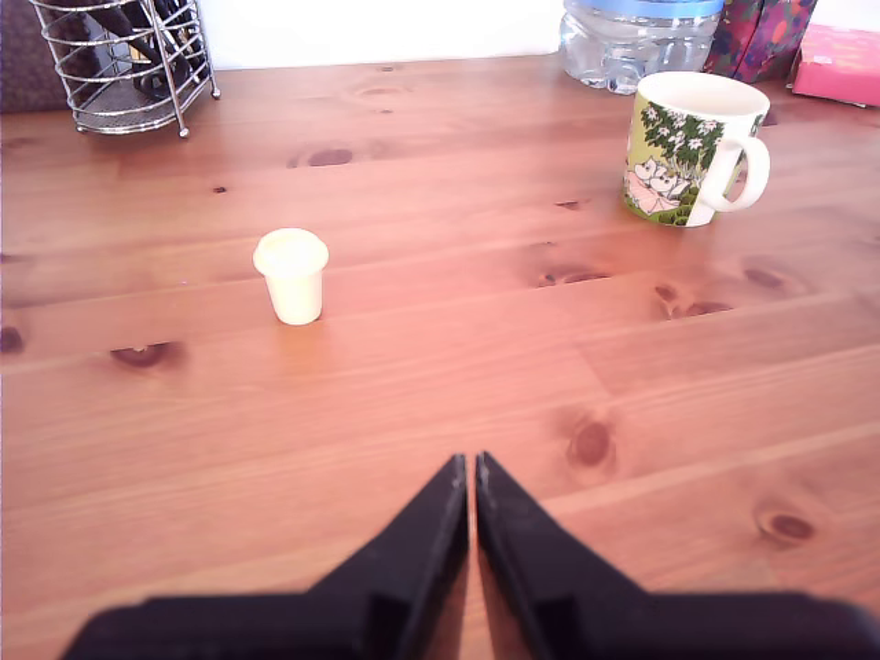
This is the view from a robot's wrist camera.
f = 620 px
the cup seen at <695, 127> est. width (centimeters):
8.8
